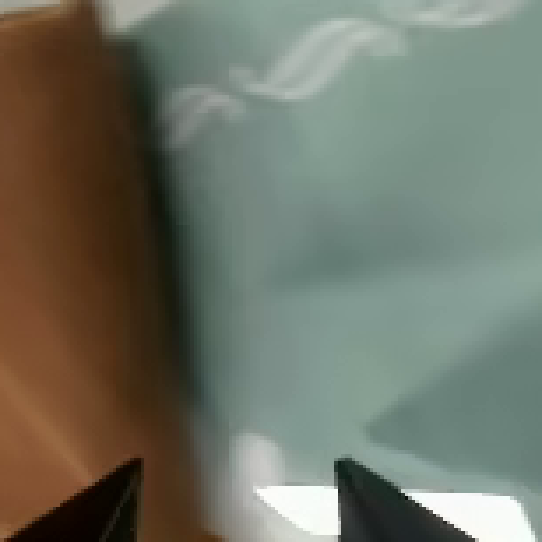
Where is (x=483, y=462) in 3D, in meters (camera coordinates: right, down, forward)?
(0.040, 0.036, 0.153)

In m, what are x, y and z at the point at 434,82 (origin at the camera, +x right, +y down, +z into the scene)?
(0.026, -0.029, 0.130)

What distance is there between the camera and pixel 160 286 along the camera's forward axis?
186 mm

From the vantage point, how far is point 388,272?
149 millimetres

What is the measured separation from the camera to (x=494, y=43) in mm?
123

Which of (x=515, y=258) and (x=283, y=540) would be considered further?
(x=283, y=540)

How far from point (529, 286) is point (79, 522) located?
0.091 m

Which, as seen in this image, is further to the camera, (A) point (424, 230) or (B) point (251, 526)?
(B) point (251, 526)

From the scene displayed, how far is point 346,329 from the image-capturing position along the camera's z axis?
160mm

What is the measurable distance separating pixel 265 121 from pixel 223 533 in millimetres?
114

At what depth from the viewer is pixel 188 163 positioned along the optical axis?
16.7 cm

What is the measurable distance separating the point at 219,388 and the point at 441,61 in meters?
0.094

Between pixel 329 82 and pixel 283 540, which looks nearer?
pixel 329 82

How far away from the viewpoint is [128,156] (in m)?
0.171

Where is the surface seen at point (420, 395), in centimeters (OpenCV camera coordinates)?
(2.9, 2.4, 15.5)

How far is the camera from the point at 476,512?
0.518 feet

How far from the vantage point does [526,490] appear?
14.9 cm

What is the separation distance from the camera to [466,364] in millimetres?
146

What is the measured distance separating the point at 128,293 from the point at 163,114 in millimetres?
40

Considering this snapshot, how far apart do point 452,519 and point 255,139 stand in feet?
0.280

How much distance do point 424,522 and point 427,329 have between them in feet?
0.124
